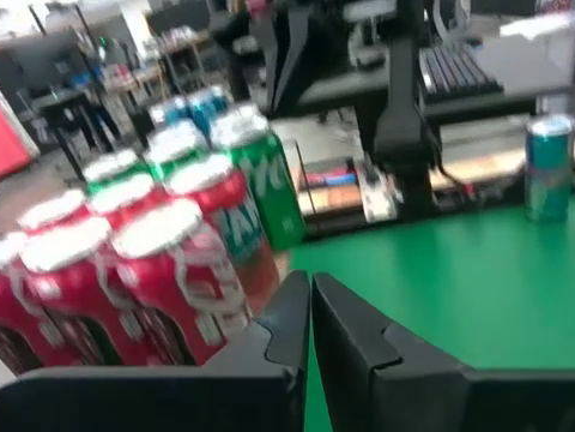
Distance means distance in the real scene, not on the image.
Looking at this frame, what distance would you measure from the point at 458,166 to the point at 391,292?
34.3 cm

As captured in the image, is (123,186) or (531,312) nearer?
(123,186)

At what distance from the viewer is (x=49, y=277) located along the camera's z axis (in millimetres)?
221

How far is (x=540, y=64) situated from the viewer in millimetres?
914

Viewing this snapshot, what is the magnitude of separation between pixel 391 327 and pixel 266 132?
285mm

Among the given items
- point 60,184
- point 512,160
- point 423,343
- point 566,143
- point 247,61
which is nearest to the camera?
point 423,343

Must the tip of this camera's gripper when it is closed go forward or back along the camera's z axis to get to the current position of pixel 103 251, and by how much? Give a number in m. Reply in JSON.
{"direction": "forward", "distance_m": 0.119}

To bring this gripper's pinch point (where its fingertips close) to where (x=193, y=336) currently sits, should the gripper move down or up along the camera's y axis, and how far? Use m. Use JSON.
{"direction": "down", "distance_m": 0.050}

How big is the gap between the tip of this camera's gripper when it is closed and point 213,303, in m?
0.125

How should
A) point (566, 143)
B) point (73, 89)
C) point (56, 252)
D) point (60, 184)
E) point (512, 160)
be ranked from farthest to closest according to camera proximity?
1. point (60, 184)
2. point (73, 89)
3. point (512, 160)
4. point (566, 143)
5. point (56, 252)

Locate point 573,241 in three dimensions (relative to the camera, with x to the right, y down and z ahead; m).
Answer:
(0.363, 0.033, 0.501)

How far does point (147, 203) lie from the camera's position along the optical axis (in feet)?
0.912

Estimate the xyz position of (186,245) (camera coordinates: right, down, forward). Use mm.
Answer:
(-55, 16, 209)

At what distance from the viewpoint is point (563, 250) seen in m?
0.493

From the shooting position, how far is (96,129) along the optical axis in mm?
3665

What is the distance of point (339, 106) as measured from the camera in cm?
92.2

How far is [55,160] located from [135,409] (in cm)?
590.4

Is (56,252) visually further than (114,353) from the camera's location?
No

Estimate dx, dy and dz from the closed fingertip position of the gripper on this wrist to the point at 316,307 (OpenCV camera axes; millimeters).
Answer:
(1, 2, -16)

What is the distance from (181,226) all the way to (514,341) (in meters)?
0.370

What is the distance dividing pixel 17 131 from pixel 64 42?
181.9 centimetres

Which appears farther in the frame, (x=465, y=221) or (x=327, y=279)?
(x=465, y=221)

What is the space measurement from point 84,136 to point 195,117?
12.194 ft

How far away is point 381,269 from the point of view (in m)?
0.555

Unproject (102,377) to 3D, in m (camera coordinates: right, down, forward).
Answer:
(-0.017, 0.014, 0.034)

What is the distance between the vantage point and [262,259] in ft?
0.999

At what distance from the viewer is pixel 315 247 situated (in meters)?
0.642
